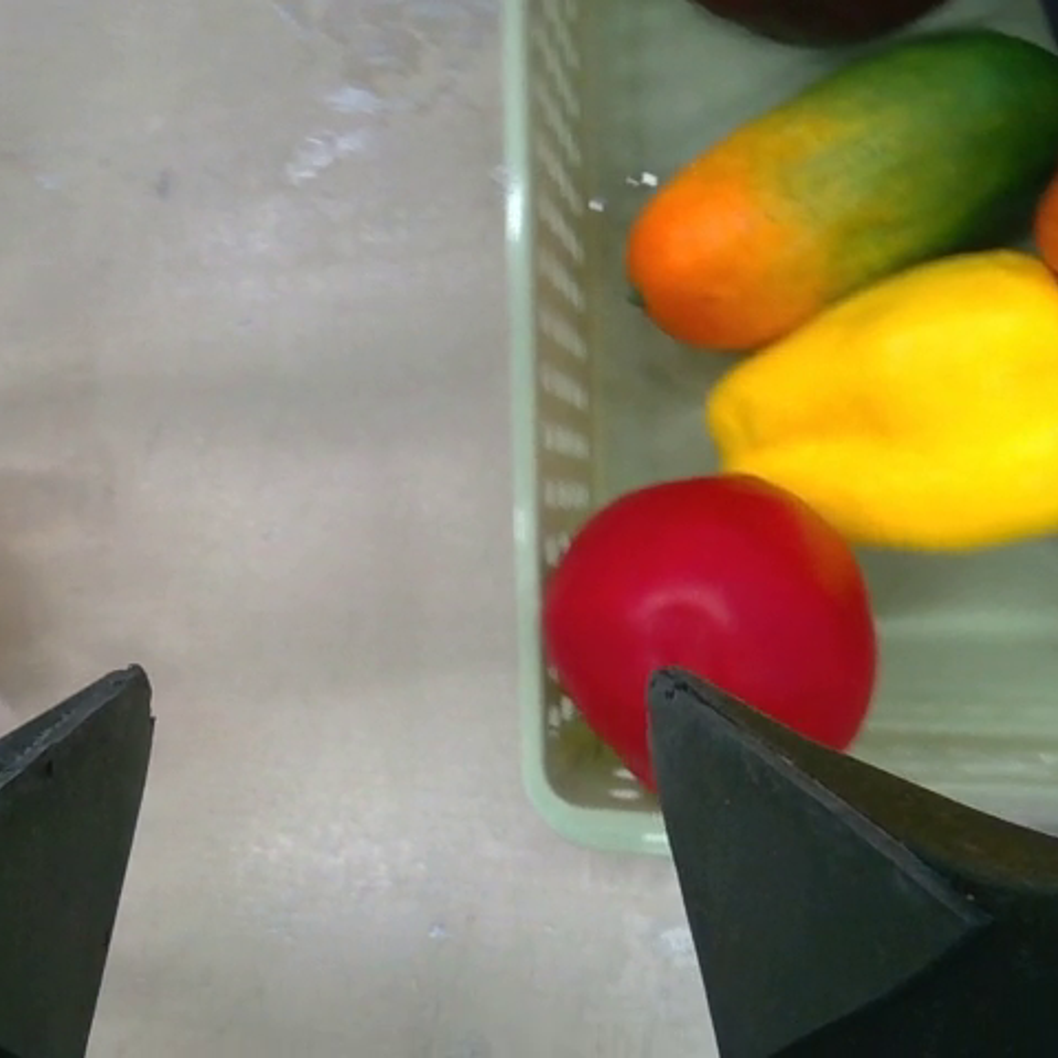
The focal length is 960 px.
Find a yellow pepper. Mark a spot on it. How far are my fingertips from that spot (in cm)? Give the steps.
Where the fingertips would meet: at (397, 712), depth ≈ 14.8 cm
Yellow pepper: at (915, 413), depth ≈ 22.2 cm
Ahead = object depth − fingertip depth = 22.2 − 14.8 = 7.4 cm
Right of the fingertips ≈ 12.0 cm
Down from the fingertips ≈ -5.6 cm
Distance = √(ahead² + right² + down²) = √(7.4² + 12.0² + (-5.6)²) = 15.2 cm
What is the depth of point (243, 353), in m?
0.351
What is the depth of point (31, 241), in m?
0.377
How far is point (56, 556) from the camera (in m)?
0.378
